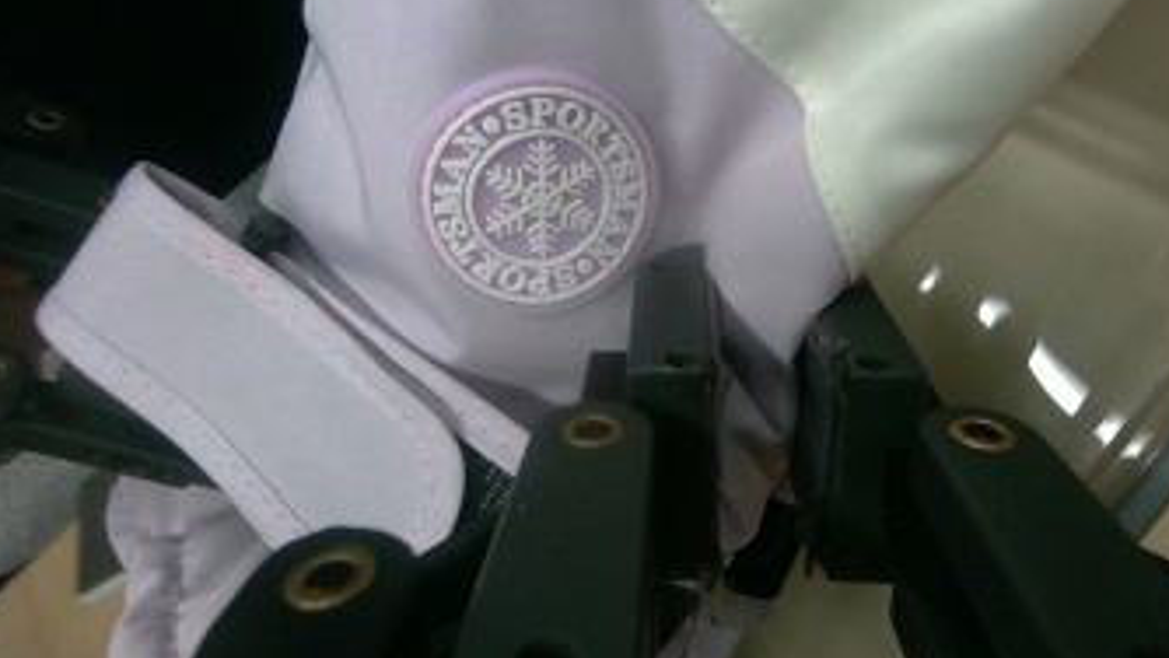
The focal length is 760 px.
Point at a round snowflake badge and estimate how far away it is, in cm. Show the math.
Location: (530, 194)
Endpoints: (421, 192), (652, 192)
Span in pixels = 652 - 421 = 231 px
True span ≈ 2.7 cm
Depth = focal length * true span / span in pixels = 760 * 2.7 / 231 = 8.9 cm
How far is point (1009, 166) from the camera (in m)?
0.23
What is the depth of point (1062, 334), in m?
0.21
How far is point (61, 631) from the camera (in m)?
0.25
